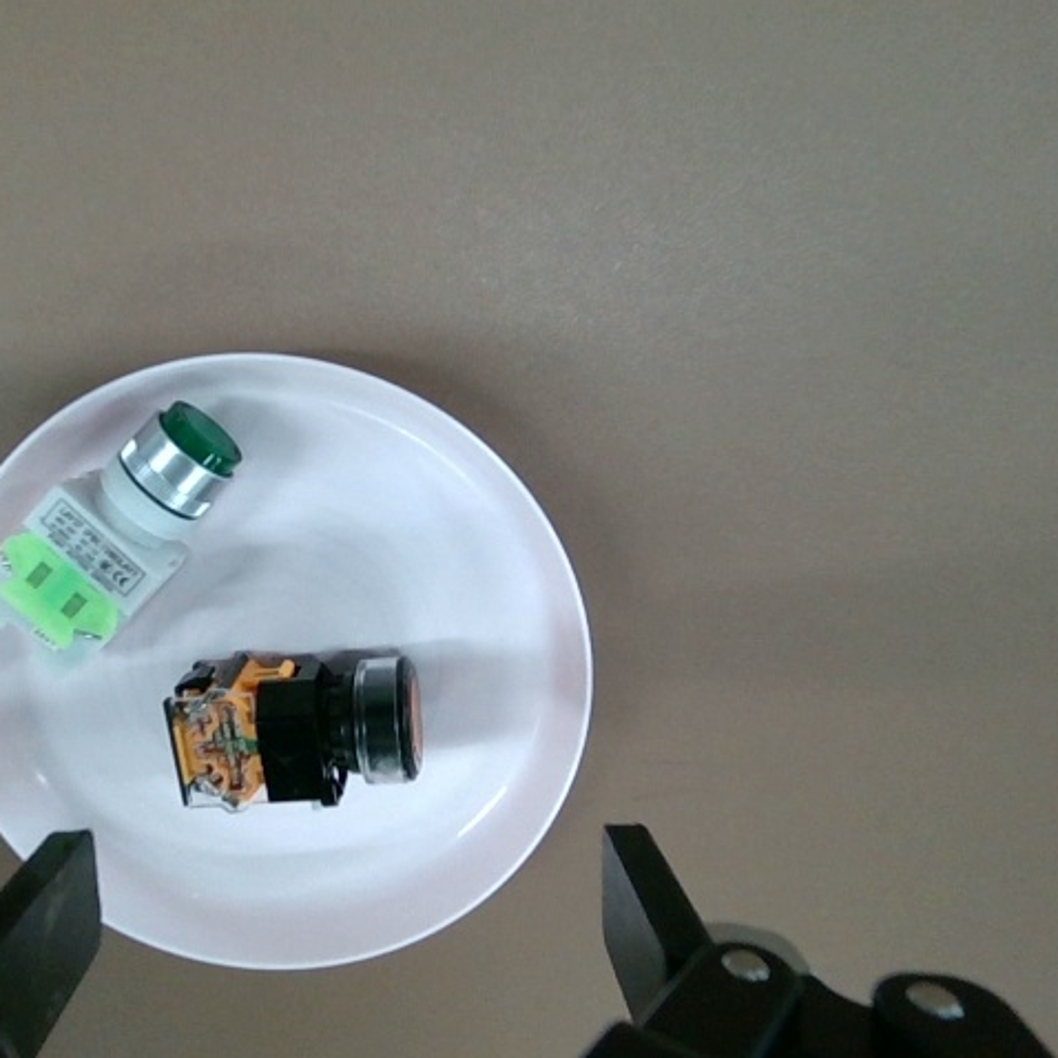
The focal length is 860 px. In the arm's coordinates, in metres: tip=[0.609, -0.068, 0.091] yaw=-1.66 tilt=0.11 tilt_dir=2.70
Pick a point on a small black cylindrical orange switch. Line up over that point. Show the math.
Small black cylindrical orange switch: at (286, 738)
Where the gripper would land: (372, 698)
Offset right in the image: about -0.023 m
Offset up in the image: about -0.010 m
Image right, in the arm's axes = (cos(yaw), sin(yaw)) = (cos(-1.66), sin(-1.66)) = (-0.089, -0.996)
Image up, in the arm's axes = (-sin(yaw), cos(yaw)) = (0.996, -0.089)
Move = offset right * image right + offset up * image up = -0.023 * (-0.089, -0.996) + (-0.010) * (0.996, -0.089) = (-0.008, 0.024) m
Target = tip + move = (0.609, -0.068) + (-0.008, 0.024) = (0.601, -0.044) m
Distance to move = sqrt((-0.008)^2 + 0.024^2) = 0.025 m
Lined up before moving (within 0.02 m)? 0.025 >= 0.02, so no
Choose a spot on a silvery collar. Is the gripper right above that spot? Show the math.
Silvery collar: at (173, 468)
Where the gripper would land: (372, 698)
Offset right in the image: about -0.050 m
Offset up in the image: about 0.063 m
Image right, in the arm's axes = (cos(yaw), sin(yaw)) = (cos(-1.66), sin(-1.66)) = (-0.089, -0.996)
Image up, in the arm's axes = (-sin(yaw), cos(yaw)) = (0.996, -0.089)
Move = offset right * image right + offset up * image up = -0.050 * (-0.089, -0.996) + 0.063 * (0.996, -0.089) = (0.067, 0.044) m
Target = tip + move = (0.609, -0.068) + (0.067, 0.044) = (0.676, -0.024) m
Distance to move = sqrt(0.067^2 + 0.044^2) = 0.080 m
Lined up (within 0.02 m)? 0.080 >= 0.02, so no
